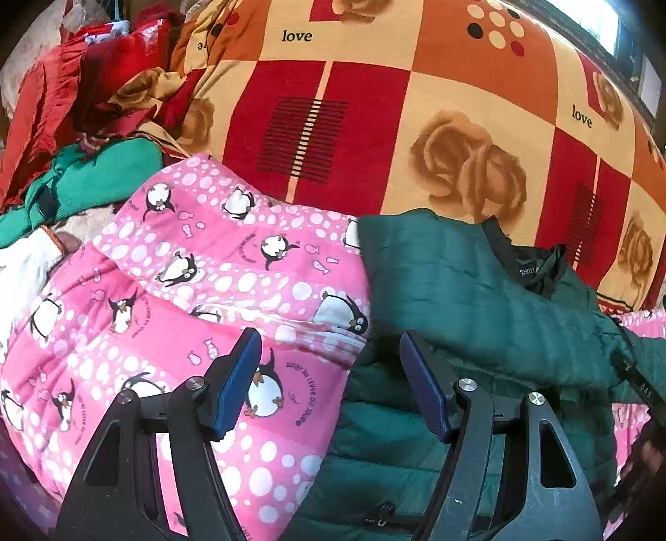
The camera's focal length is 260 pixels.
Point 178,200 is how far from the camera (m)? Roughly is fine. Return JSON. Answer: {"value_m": 0.29}
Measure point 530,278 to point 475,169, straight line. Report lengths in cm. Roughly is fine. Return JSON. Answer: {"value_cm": 18}
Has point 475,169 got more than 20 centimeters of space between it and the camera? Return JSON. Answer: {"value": true}
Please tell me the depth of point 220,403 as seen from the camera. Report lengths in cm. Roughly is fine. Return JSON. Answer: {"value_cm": 7}
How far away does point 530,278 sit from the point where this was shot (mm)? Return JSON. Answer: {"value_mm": 292}
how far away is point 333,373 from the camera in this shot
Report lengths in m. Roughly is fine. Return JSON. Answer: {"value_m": 0.20}
